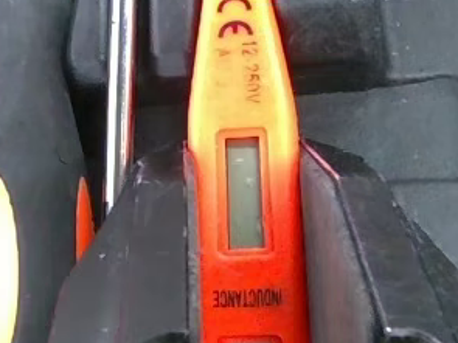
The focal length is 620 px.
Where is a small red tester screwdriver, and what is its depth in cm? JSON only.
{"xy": [244, 176], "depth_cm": 9.2}
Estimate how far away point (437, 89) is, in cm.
11.0
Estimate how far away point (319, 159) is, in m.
0.090
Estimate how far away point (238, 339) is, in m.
0.087
